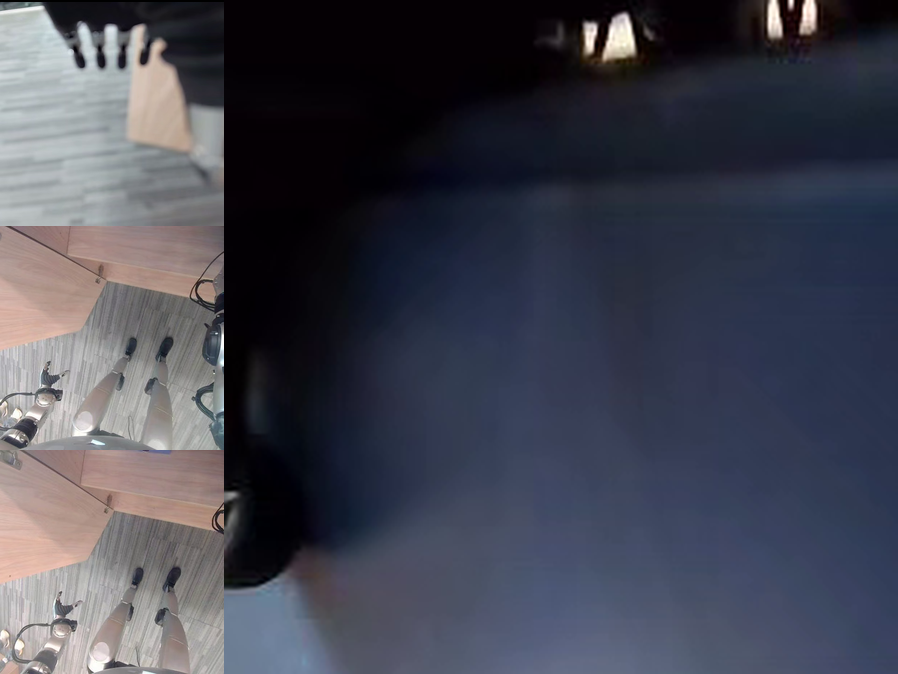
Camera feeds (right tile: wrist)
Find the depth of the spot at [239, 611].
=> ~12.6 cm.
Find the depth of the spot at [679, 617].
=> ~6.0 cm.
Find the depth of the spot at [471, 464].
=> ~7.4 cm.
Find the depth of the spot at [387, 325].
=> ~7.9 cm.
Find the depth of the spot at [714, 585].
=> ~5.7 cm.
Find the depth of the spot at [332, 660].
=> ~10.7 cm.
